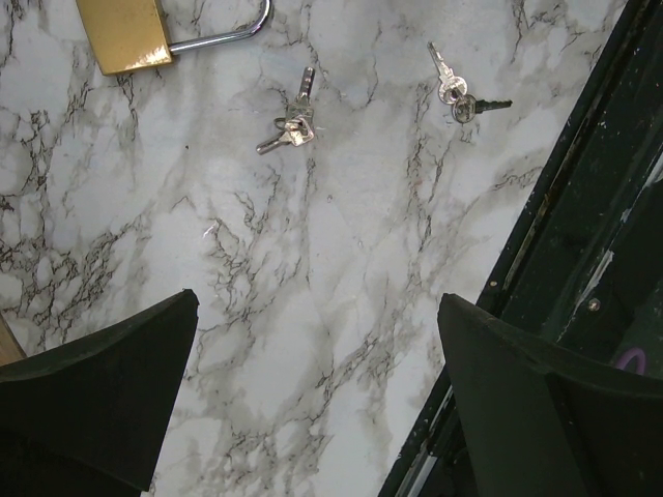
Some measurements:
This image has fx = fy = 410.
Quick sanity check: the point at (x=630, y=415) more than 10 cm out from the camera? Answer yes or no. No.
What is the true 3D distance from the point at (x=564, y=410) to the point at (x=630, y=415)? 1.7 cm.
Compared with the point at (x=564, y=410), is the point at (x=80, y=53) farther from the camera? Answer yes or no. Yes.
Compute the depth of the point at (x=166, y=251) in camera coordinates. 30.7 cm.
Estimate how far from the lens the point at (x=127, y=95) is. 27.0 cm.
